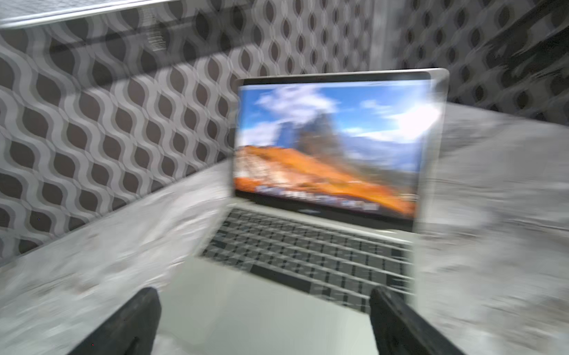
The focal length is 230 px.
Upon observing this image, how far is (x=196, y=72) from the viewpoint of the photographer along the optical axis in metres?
0.47

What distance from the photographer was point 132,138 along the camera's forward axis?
0.44 meters

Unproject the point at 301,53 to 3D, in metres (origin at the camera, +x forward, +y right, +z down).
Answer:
(0.616, 0.043, -0.312)

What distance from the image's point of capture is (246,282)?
0.30m

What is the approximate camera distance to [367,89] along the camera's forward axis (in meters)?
0.34

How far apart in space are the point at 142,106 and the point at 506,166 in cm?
67.5

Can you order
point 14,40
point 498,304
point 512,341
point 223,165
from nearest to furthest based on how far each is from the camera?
point 512,341 → point 498,304 → point 14,40 → point 223,165

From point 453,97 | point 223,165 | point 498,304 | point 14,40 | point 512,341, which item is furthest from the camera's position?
point 453,97

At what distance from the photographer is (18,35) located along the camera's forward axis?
0.30 metres

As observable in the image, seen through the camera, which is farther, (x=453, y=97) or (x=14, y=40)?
(x=453, y=97)

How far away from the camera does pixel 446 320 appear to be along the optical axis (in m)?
0.26

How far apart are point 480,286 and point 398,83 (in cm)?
25.0

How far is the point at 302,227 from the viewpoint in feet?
1.20

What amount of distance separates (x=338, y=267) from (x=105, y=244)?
0.39 metres

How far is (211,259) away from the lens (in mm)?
335

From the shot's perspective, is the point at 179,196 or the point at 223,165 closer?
the point at 179,196

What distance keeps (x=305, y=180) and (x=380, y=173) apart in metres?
0.11

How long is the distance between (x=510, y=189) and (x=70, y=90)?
2.398 ft

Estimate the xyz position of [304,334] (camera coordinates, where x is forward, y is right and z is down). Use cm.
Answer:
(25.2, 2.0, 15.5)

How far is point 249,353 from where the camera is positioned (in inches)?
9.62

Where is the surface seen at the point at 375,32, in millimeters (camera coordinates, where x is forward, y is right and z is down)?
(776, 294, -447)

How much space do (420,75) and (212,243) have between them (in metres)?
0.37

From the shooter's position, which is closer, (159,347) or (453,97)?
(159,347)
